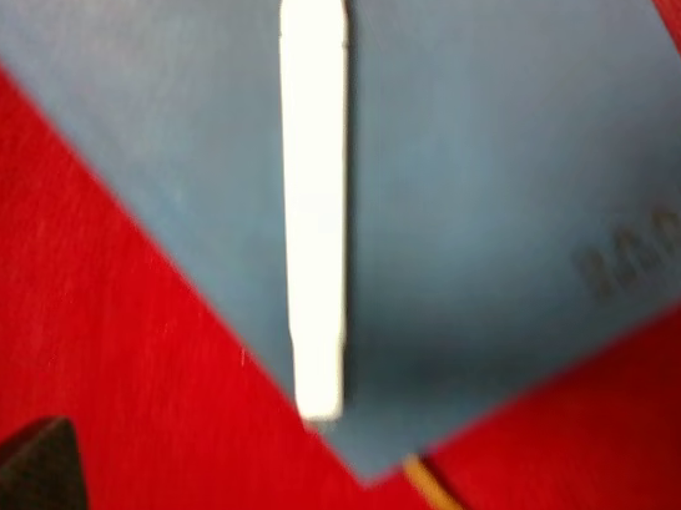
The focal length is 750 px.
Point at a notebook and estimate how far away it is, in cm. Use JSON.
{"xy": [508, 161], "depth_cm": 22.2}
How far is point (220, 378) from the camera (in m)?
0.254
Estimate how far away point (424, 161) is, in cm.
22.1
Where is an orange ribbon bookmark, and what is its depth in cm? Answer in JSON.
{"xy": [439, 495], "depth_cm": 26.9}
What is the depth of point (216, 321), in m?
0.248
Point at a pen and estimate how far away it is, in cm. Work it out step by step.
Position in the image: (314, 223)
Opposite edges: (284, 200), (346, 200)
Size in the image = 346 - 284 = 62 px
Actual size ≈ 1.8 cm
Distance = focal length · actual size / size in the image = 750 · 1.8 / 62 = 21.8 cm
